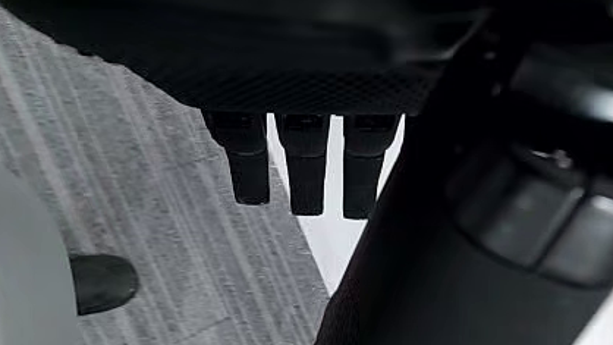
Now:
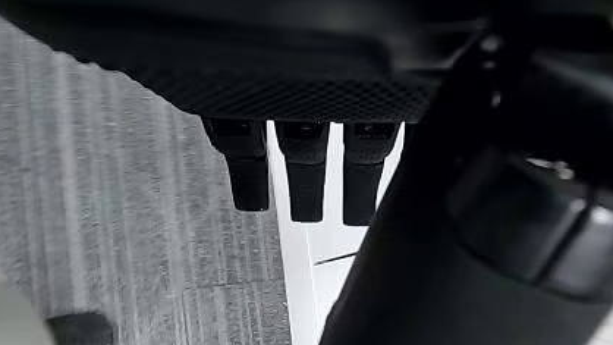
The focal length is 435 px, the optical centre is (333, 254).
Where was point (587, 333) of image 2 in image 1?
on the gripper
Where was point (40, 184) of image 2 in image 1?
out of view
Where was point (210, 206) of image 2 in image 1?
hidden
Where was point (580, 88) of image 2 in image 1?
on the gripper
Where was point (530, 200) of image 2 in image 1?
on the gripper
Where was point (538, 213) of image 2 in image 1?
on the gripper
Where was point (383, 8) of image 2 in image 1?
on the gripper
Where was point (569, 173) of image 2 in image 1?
on the gripper
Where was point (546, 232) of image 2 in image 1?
on the gripper
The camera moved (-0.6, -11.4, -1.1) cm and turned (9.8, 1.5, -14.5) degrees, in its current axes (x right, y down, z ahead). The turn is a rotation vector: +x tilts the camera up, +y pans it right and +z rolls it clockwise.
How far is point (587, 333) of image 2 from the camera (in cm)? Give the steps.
Same point in image 1: it moves with the camera, so can't triangulate
Depth ≈ 4.8 cm
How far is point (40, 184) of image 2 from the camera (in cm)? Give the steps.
Same point in image 1: out of view, so can't triangulate
Depth ≈ 53.4 cm
